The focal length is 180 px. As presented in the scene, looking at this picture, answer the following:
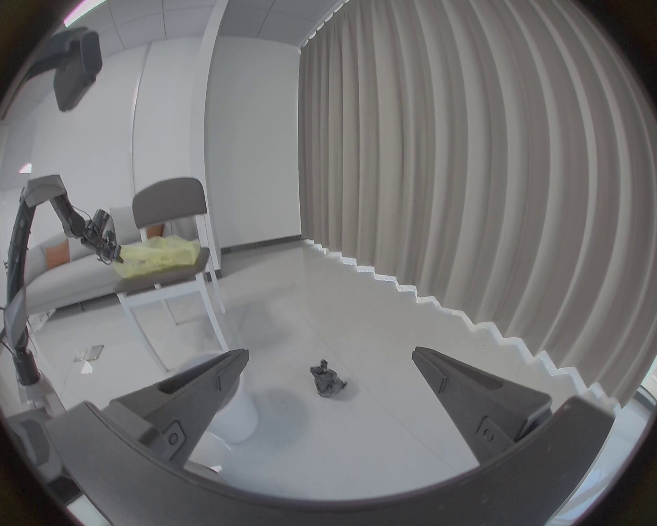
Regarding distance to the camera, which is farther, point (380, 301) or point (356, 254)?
point (356, 254)

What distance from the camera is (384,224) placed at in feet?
4.116

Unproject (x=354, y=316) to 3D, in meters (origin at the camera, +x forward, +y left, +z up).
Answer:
(0.982, -0.147, -0.300)

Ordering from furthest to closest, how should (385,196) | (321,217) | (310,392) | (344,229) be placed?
(321,217), (344,229), (385,196), (310,392)

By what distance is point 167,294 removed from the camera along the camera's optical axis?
1.678 feet

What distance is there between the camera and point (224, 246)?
78.80 inches

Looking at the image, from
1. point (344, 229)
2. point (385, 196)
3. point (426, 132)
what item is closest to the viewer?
point (426, 132)

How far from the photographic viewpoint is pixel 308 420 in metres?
0.466

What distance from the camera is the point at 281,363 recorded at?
0.685 m

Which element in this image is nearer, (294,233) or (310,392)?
(310,392)

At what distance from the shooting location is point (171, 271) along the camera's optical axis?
1.625 ft

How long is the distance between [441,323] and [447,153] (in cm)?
92.9

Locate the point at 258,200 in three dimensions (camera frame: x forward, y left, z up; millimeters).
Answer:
(2055, 871, 790)

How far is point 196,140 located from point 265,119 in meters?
1.127

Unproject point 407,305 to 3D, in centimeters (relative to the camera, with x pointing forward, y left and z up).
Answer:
(105.4, -50.3, -26.3)

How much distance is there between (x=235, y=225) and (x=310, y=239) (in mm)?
990

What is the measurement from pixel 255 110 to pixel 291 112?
0.489 metres

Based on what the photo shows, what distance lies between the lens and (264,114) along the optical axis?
5.635 feet

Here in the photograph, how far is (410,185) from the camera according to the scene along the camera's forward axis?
3.214ft

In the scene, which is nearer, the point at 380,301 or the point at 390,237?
the point at 380,301

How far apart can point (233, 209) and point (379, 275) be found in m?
1.805

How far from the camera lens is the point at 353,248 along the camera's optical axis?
1699 millimetres

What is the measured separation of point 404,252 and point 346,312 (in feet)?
1.865
